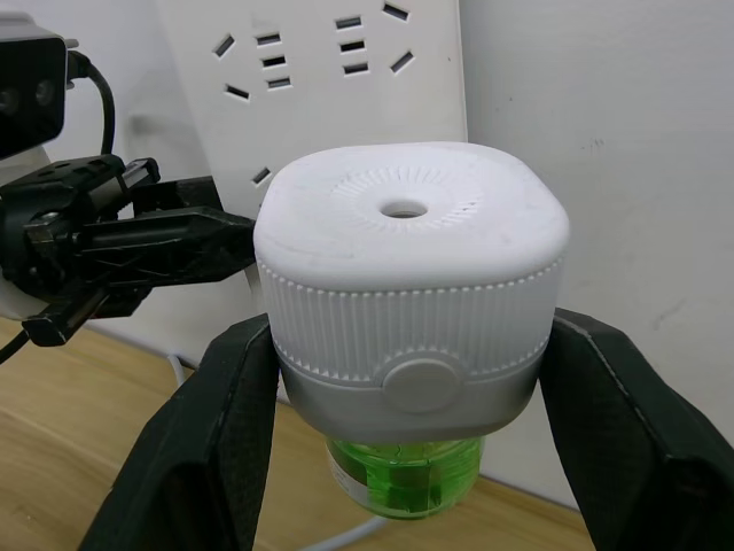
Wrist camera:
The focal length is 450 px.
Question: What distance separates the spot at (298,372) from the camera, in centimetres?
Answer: About 8.2 centimetres from the camera.

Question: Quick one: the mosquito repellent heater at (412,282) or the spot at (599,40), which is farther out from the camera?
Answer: I'd go with the spot at (599,40).

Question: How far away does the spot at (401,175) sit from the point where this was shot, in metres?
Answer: 0.096 metres from the camera.

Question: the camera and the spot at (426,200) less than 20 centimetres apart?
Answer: Yep

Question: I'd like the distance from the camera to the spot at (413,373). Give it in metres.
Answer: Somewhere near 0.075 metres.

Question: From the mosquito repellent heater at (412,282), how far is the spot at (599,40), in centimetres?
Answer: 13.1 centimetres or so.

